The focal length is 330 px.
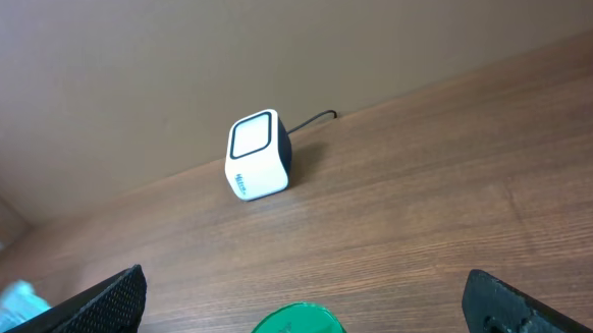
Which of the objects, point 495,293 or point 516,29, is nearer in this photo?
point 495,293

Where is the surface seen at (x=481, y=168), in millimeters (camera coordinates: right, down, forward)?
(197, 2, 344)

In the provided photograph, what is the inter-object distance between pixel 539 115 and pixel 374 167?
198mm

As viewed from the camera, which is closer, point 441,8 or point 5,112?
point 441,8

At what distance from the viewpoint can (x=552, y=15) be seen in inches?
18.84

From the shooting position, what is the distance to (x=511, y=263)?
248mm

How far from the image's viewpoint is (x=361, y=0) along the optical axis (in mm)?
510

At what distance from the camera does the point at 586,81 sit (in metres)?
0.38

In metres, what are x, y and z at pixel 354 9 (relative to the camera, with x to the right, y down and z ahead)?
(0.092, -0.249, 0.518)

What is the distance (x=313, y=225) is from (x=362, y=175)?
97 mm

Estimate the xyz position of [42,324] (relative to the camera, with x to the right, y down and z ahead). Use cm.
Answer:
(-4.8, 3.0, 6.4)

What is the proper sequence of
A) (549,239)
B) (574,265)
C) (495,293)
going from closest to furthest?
(495,293) → (574,265) → (549,239)

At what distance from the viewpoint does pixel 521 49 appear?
510 millimetres

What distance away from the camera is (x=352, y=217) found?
1.220ft

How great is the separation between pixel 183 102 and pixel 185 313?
423 millimetres

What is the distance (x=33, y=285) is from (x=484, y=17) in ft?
2.91

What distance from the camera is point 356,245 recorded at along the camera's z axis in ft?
1.10

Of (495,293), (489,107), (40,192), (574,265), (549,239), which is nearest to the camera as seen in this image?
(495,293)

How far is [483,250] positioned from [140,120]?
0.67 meters

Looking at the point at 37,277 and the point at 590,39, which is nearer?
the point at 590,39

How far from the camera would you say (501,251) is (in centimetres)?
25.9

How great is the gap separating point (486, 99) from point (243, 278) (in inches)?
15.67

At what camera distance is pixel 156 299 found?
0.41 m
